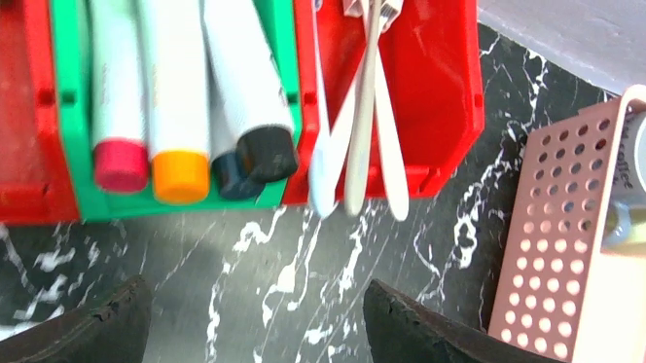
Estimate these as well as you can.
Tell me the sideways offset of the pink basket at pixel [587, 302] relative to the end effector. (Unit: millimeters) right: 217 millimeters
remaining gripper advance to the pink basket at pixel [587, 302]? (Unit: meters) 0.061 meters
